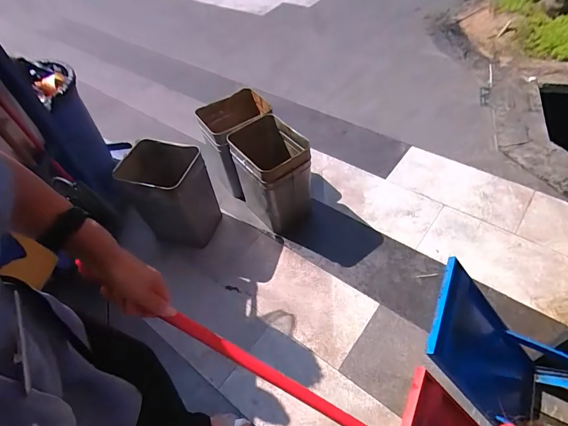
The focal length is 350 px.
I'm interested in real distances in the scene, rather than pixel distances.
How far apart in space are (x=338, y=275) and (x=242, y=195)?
1.979 ft

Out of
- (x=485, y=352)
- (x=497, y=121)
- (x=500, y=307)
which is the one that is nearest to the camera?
(x=485, y=352)

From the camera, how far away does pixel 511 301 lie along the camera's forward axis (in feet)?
4.208

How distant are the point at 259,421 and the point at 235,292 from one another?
0.474 m

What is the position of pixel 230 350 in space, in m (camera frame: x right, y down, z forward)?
(-0.084, 0.214, 0.540)

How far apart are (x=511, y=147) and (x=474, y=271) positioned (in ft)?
2.565

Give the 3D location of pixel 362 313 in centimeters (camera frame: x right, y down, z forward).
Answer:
(29.6, 37.7, 129.7)

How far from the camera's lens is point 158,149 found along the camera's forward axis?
1.505 meters

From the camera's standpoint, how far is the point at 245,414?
1.117 metres

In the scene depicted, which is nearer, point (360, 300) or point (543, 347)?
point (543, 347)

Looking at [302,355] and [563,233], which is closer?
[302,355]

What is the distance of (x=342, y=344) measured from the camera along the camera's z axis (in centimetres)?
123.5

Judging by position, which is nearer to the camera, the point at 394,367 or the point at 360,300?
the point at 394,367

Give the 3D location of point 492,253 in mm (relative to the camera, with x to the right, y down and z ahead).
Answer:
(858, 167, 1426)

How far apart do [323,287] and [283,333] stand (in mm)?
246

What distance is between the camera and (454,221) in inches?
59.50

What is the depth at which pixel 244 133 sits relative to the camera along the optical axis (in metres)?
1.467

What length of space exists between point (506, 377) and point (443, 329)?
0.436m

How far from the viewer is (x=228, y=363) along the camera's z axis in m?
1.223

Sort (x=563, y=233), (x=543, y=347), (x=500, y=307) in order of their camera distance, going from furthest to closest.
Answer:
(x=563, y=233) > (x=500, y=307) > (x=543, y=347)

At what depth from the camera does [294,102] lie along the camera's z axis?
229.8 cm

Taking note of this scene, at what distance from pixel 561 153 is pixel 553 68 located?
861mm

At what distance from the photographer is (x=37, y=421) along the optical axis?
0.244 metres
